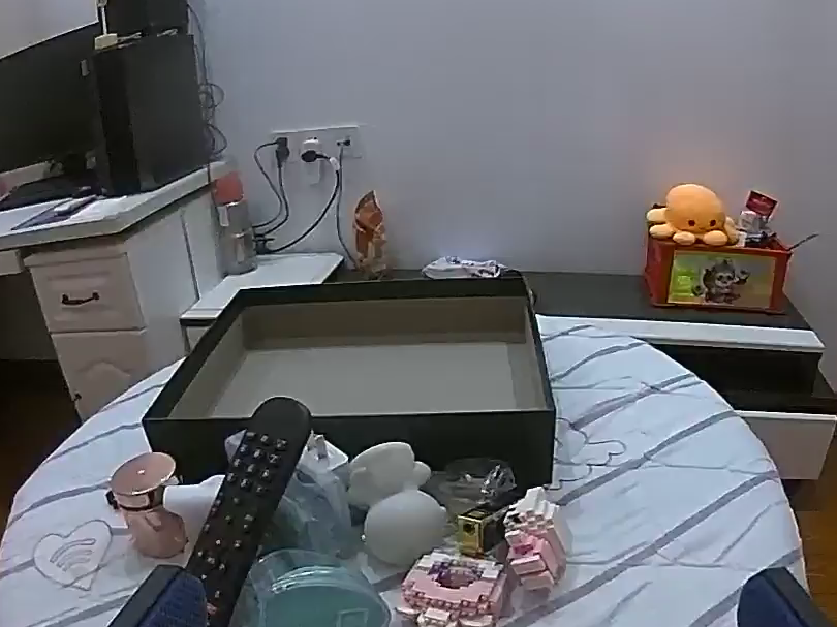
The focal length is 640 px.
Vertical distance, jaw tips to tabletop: 6.7 inches
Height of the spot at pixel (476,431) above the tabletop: 1.6 inches
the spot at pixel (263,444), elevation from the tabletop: 2.8 inches
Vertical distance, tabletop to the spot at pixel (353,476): 1.4 inches
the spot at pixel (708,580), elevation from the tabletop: 0.0 inches
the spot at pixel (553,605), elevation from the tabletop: 0.0 inches
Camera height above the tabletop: 10.6 inches
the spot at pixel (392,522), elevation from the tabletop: 1.0 inches
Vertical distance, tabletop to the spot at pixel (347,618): 0.7 inches
